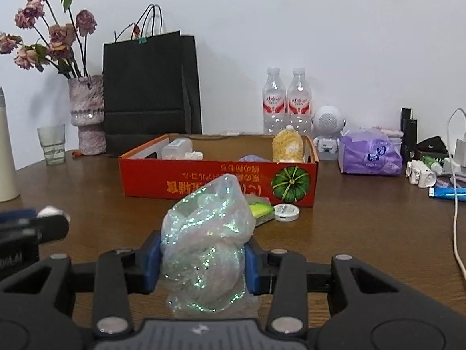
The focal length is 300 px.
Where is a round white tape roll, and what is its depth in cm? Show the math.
Location: (285, 212)
Edges: (273, 212), (299, 212)
Size in the image = 299 - 273 = 26 px
Real size: about 3.7 cm
Distance from the camera = focal length * real size / size in the image = 300 * 3.7 / 26 = 42.7 cm
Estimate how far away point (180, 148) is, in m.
0.622
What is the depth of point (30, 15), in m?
0.635
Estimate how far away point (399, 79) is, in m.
0.639
